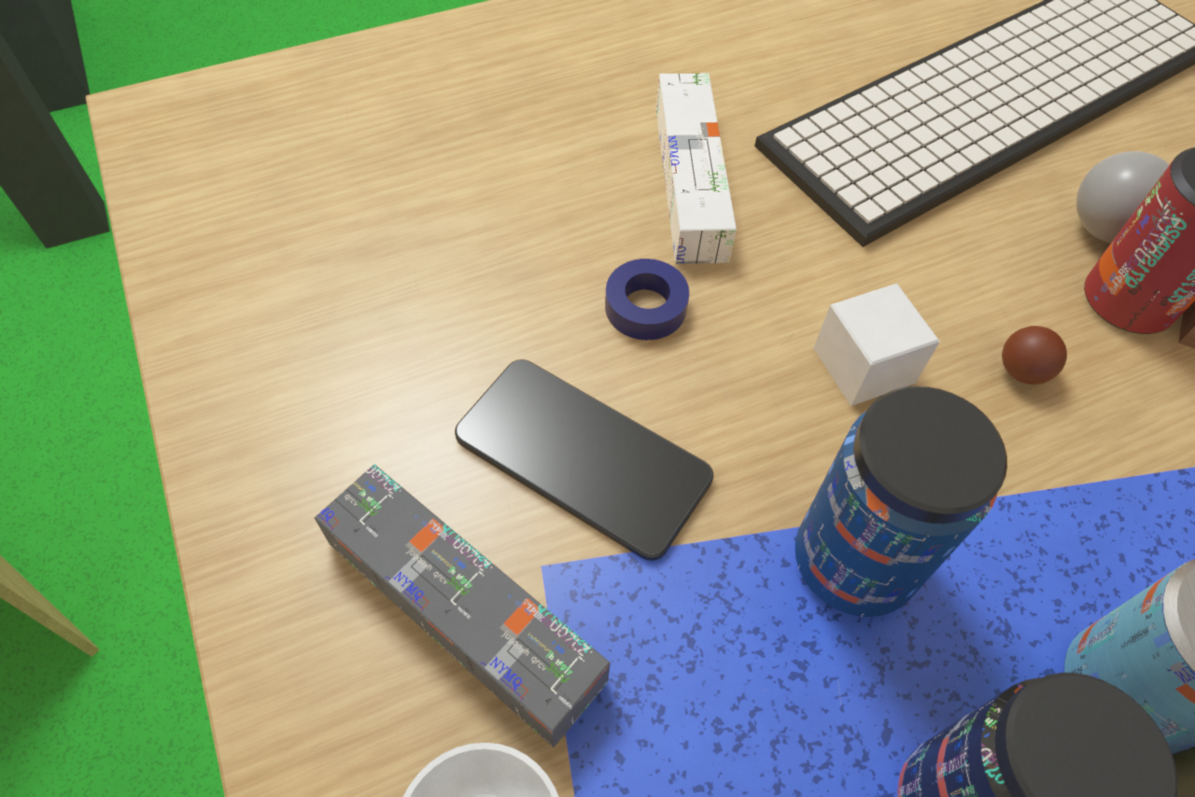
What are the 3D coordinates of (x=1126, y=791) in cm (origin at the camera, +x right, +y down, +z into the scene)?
(20.5, 15.2, 34.9)

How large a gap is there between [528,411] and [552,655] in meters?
0.173

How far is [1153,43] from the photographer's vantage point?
0.798 metres

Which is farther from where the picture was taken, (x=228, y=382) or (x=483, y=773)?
(x=228, y=382)

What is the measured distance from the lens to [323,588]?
0.531 m

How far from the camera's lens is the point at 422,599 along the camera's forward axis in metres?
0.488

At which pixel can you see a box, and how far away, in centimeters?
[466, 604], 48.7 centimeters

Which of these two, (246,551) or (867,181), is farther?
(867,181)

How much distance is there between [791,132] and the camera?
72.5 centimetres

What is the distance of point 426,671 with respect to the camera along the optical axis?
50.7 centimetres

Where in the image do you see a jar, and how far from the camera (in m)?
(899, 499), 0.415 m

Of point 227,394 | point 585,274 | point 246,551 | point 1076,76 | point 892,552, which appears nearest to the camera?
point 892,552

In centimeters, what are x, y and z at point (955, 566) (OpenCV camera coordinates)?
(21.7, 10.2, 54.7)

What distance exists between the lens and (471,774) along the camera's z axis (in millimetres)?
467

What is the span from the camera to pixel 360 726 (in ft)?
1.607

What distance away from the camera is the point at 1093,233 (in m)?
0.677

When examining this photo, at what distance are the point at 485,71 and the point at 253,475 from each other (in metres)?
0.413

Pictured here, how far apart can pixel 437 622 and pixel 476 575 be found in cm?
3.3

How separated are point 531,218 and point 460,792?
16.14 inches
